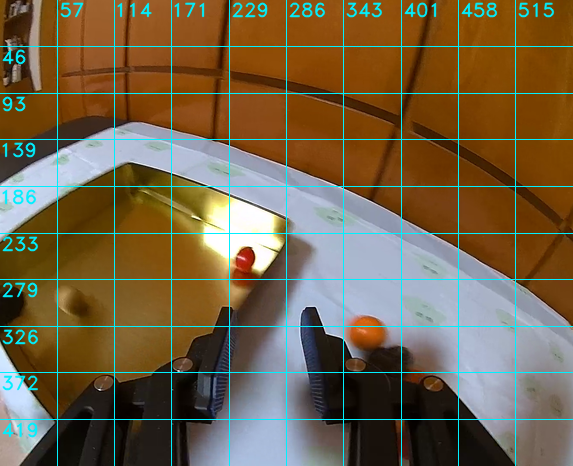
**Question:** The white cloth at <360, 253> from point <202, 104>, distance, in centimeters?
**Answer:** 48.3 cm

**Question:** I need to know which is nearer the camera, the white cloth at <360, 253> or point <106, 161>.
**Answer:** The white cloth at <360, 253>

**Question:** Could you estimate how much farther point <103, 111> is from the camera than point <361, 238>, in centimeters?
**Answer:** 35.5 cm

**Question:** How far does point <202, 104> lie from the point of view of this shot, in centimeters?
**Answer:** 54.4 cm

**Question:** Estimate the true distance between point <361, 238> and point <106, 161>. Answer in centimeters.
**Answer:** 49.8 cm

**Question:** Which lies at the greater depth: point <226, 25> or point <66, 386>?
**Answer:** Point <226, 25>

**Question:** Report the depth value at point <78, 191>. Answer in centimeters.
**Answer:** 27.2 cm

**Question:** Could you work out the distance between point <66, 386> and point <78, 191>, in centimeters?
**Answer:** 24.9 cm

